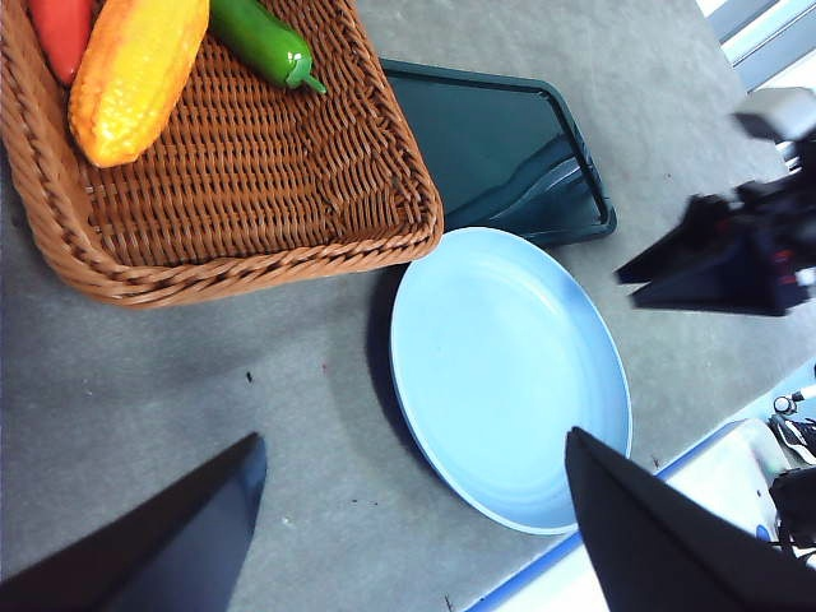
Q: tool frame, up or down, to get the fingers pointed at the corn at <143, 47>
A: up
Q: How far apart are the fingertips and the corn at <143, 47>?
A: about 24.3 cm
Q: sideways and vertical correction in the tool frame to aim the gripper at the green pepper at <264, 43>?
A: 8.9 cm to the left; 9.5 cm up
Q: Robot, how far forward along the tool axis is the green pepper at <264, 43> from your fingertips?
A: about 26.1 cm
